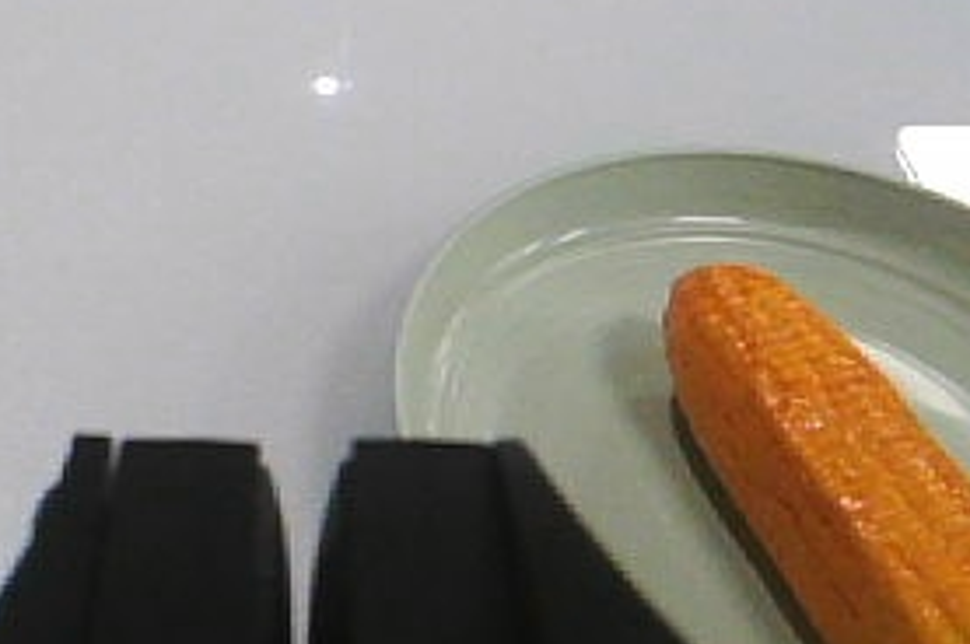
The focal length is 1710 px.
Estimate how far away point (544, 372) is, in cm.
42.6
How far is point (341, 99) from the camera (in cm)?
53.3
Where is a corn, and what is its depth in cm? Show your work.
Location: (943, 621)
Endpoints: (784, 576), (956, 462)
Size in the image = sqrt((956 - 784)^2 + (576 - 462)^2) = 206 px
True size ≈ 4.3 cm
Depth = focal length * true size / size in the image = 1710 * 4.3 / 206 = 35.7 cm
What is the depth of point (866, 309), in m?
0.454
